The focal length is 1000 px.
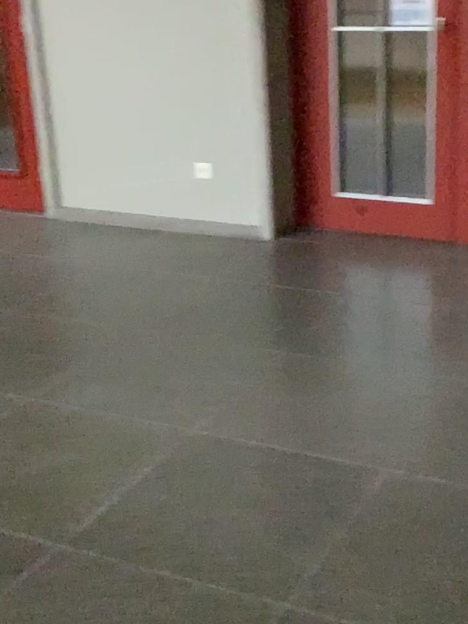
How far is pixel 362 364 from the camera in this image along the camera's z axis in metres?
3.73

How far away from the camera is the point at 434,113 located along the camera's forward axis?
16.0ft

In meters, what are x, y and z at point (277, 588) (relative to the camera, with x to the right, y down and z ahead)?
(0.11, 0.68, 2.51)

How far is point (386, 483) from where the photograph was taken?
2.93m

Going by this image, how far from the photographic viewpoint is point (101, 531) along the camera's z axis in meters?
2.80

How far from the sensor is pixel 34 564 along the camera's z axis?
8.76ft

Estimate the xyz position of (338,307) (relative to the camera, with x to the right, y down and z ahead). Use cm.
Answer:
(45, -2, 429)

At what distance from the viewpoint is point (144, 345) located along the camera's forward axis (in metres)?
4.00

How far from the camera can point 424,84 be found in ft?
16.0

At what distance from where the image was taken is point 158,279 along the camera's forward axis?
474cm

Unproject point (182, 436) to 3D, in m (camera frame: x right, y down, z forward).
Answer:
(-0.17, 0.40, 3.29)

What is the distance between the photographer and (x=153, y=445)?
10.6ft
